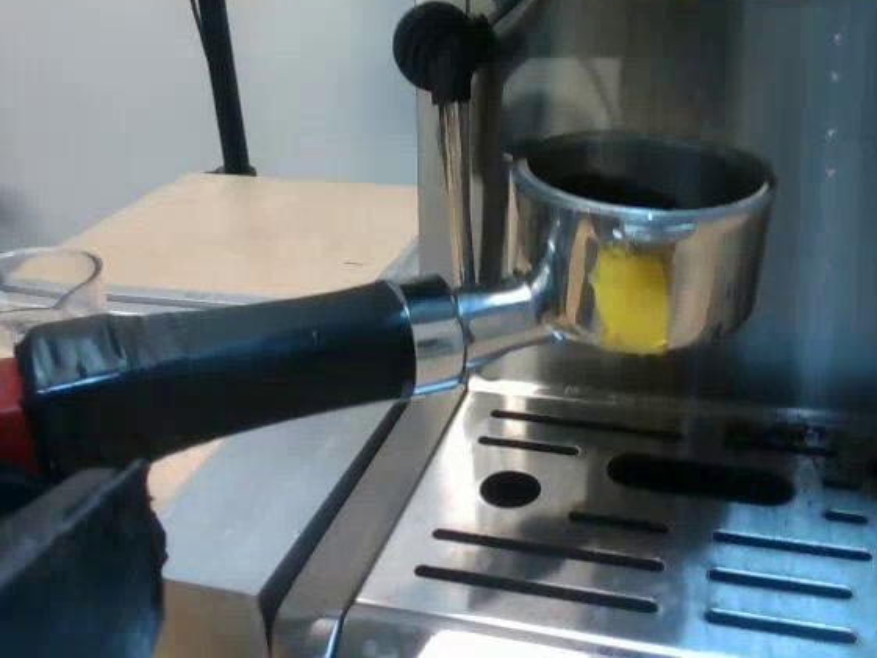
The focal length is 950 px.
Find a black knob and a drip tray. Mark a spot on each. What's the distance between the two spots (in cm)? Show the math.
Black knob: pixel (438, 46), depth ≈ 29.2 cm
Drip tray: pixel (626, 532), depth ≈ 27.8 cm
Difference in the image plane ≈ 15.5 cm
Depth difference = 29.2 - 27.8 = 1.4 cm
Distance = sqrt(difference in the image plane^2 + depth difference^2) = sqrt(15.5^2 + 1.4^2) = 15.6 cm
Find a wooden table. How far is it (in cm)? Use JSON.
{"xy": [250, 228], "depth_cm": 67.5}
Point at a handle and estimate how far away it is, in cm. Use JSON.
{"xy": [235, 361], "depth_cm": 18.4}
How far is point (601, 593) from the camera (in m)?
0.26
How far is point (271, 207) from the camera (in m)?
0.71
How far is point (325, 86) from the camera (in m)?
1.12
